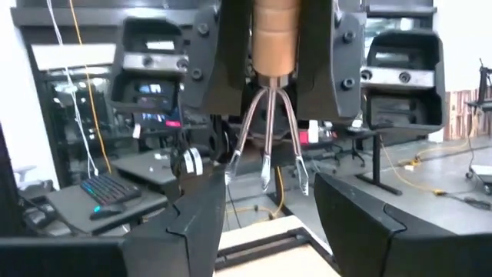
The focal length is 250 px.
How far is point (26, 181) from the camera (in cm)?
251.6
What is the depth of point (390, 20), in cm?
417.0
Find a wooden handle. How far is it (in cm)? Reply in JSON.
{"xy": [275, 18], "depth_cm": 7.5}
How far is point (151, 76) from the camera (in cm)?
14.3
